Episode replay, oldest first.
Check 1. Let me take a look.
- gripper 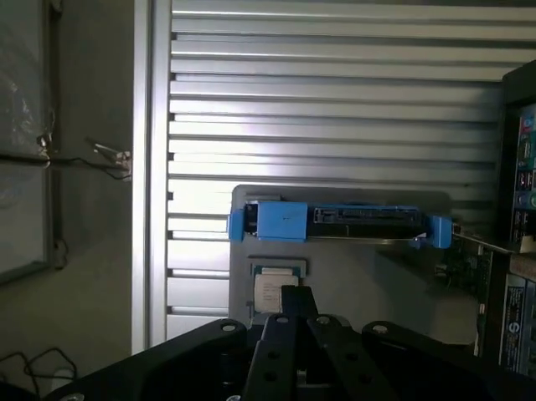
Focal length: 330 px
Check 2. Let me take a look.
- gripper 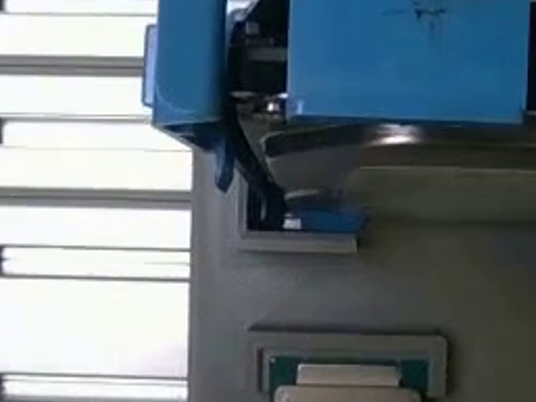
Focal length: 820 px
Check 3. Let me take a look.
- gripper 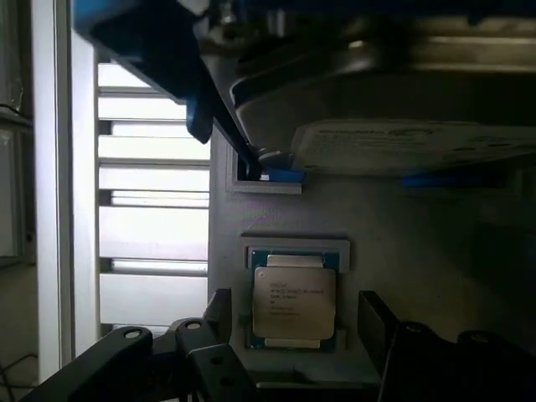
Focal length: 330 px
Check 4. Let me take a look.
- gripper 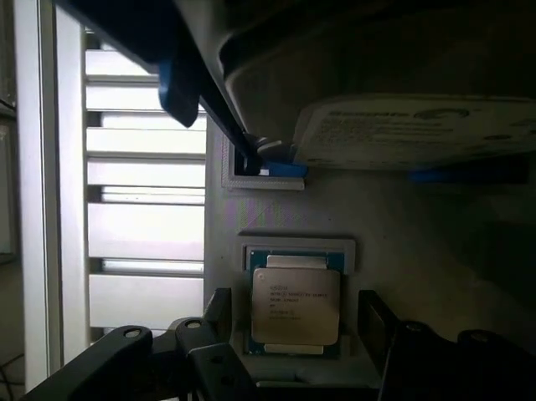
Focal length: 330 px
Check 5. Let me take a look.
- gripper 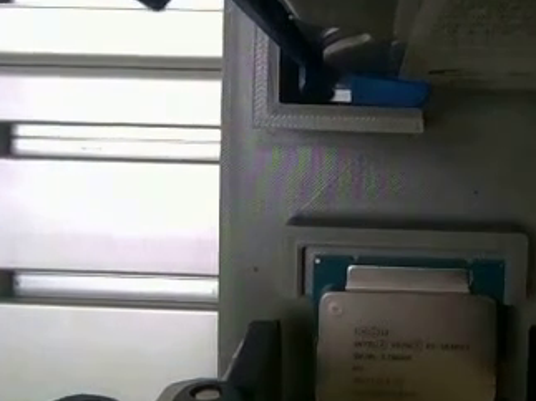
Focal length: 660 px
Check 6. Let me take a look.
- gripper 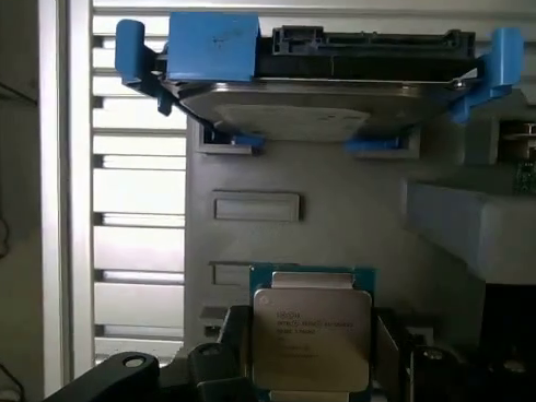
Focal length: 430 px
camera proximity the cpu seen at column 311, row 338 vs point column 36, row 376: The cpu seen at column 311, row 338.
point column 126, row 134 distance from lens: 292 millimeters.
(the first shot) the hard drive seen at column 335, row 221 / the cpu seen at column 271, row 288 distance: 159 millimeters.
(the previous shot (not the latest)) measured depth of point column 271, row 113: 123 millimeters.
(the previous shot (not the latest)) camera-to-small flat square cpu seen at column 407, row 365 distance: 152 millimeters.
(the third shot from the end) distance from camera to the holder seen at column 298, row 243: 159 millimeters.
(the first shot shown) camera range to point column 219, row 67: 327 millimeters.
